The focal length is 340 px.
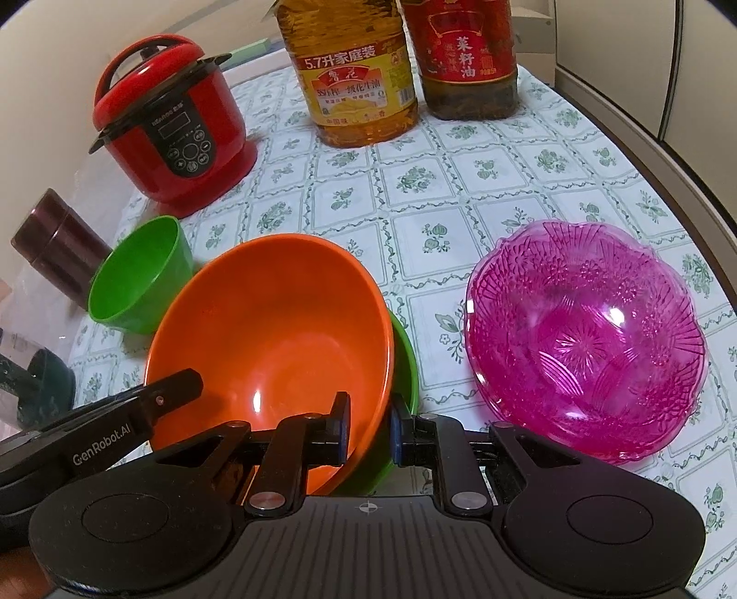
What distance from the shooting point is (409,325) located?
27.4 cm

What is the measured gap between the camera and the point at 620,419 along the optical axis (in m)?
0.171

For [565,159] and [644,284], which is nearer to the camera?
[644,284]

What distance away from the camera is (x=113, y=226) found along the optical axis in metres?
0.541

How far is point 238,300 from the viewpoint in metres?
0.189

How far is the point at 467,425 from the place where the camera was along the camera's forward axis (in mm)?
221

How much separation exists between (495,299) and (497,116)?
0.364m

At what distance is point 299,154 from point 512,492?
0.523m

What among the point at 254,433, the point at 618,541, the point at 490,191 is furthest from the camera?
the point at 490,191

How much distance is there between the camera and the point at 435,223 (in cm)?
32.7

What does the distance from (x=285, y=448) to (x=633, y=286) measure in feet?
0.889

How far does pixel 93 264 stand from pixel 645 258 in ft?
2.208

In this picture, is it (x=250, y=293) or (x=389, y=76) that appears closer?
(x=250, y=293)

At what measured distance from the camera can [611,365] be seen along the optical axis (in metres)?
0.202

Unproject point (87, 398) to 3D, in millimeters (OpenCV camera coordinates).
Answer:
(-362, 105, 326)

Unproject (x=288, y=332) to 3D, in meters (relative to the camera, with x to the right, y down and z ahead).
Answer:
(-0.047, 0.009, 0.199)

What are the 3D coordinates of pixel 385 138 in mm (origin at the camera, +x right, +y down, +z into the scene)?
(26, -258, 453)

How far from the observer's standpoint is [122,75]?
1132mm

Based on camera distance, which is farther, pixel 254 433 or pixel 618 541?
pixel 254 433

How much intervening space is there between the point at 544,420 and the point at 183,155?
1.660 feet

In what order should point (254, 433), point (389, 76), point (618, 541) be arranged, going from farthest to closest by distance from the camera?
point (389, 76), point (254, 433), point (618, 541)

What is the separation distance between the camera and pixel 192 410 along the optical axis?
0.171 metres

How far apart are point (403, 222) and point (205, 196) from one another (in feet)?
1.046
